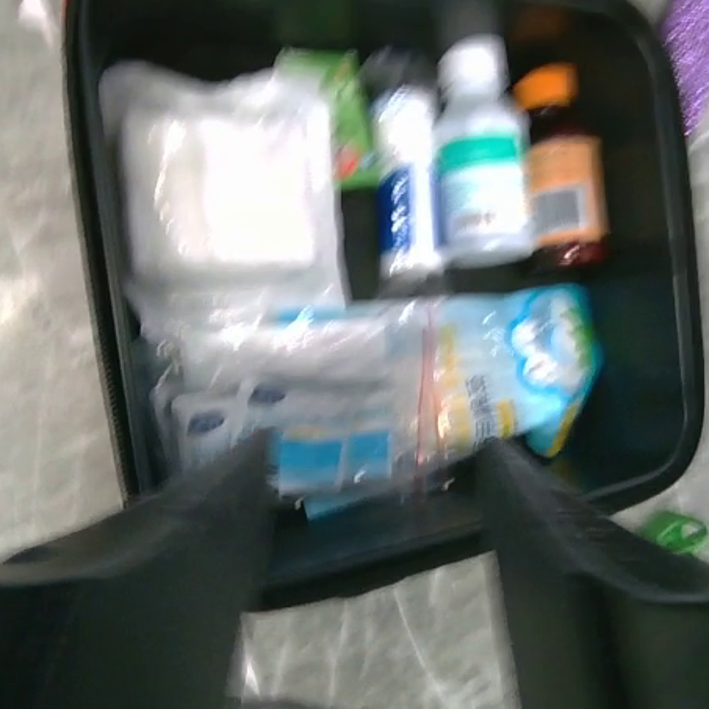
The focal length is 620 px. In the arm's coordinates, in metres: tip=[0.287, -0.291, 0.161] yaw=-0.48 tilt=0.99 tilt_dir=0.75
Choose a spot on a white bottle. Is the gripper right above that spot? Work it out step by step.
White bottle: pixel (482, 127)
Going straight down, the gripper lands at: (263, 420)
Error right in the image ~ 0.093 m
Error up in the image ~ 0.133 m
Image right, in the arm's axes = (cos(yaw), sin(yaw)) = (cos(-0.48), sin(-0.48)) = (0.887, -0.462)
Image up, in the arm's axes = (-sin(yaw), cos(yaw)) = (0.462, 0.887)
Move = error right * image right + error up * image up = 0.093 * (0.887, -0.462) + 0.133 * (0.462, 0.887) = (0.144, 0.075) m
Goal = tip + move = (0.287, -0.291) + (0.144, 0.075) = (0.431, -0.216) m
Length of the move = sqrt(0.144**2 + 0.075**2) = 0.162 m
Lined up (within 0.02 m)? 0.162 >= 0.02, so no
